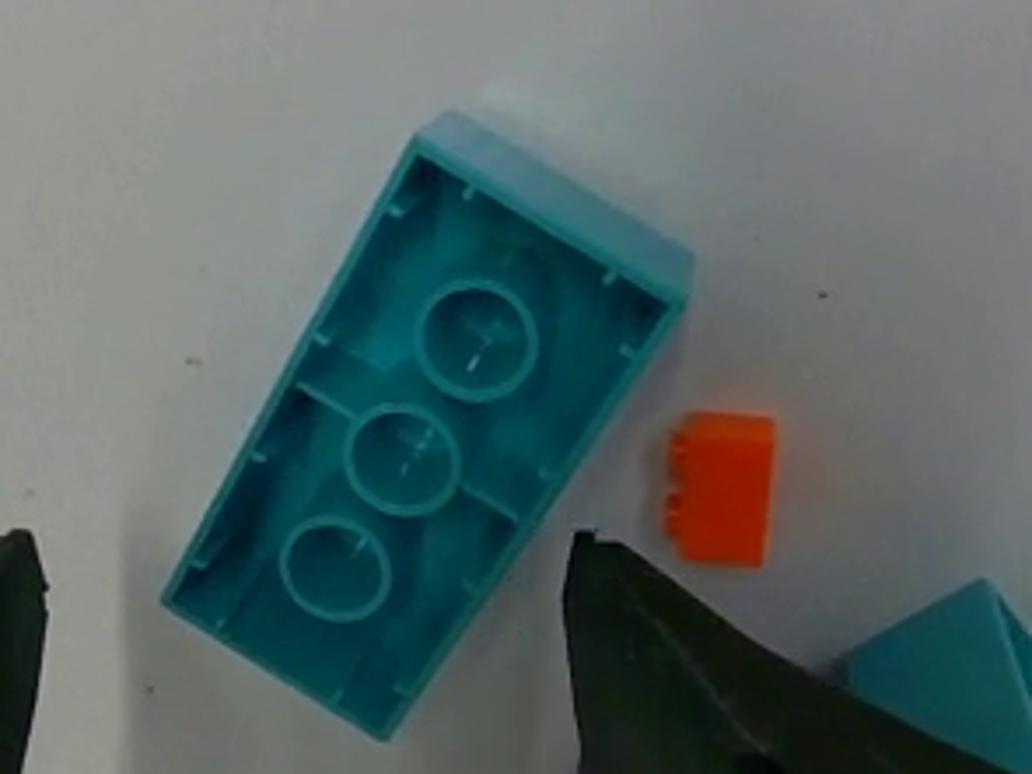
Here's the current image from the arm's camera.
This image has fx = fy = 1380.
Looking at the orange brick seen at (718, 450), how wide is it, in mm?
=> 11 mm
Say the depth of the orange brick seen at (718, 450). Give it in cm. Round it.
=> 15 cm
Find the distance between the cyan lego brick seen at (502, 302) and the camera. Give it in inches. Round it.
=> 6 in
